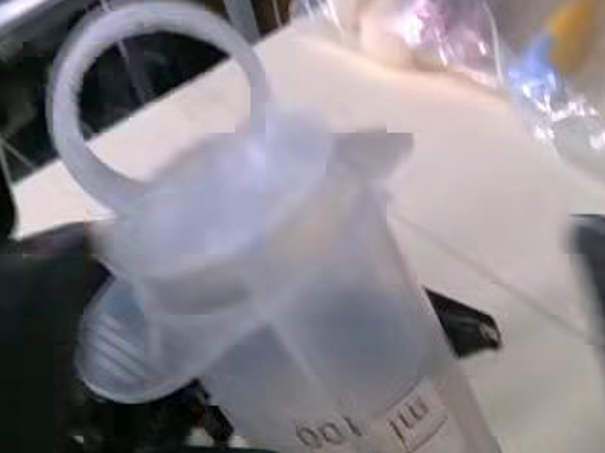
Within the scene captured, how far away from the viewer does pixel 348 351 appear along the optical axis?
119 mm

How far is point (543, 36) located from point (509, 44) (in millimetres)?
23

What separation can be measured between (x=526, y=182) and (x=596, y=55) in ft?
0.372

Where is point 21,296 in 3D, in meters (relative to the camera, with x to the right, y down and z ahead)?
(-0.029, 0.007, 0.075)

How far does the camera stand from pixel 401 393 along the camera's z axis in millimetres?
126

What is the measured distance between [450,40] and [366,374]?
0.456 metres

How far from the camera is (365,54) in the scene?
2.054 ft

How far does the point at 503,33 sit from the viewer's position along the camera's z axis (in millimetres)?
527

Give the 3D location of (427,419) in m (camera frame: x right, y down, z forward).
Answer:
(0.022, 0.033, 0.132)

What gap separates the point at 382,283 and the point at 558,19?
474 mm

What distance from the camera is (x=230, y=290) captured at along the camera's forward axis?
0.111 m

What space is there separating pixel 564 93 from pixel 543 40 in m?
0.055

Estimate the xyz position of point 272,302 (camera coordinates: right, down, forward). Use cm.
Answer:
(-0.5, 1.1, 11.2)

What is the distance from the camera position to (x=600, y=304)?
0.097 m

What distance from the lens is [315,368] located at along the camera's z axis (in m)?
0.117

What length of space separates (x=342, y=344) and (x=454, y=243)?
33.1 cm

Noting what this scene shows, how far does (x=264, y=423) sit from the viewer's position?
0.124 meters

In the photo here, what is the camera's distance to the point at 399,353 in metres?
0.125
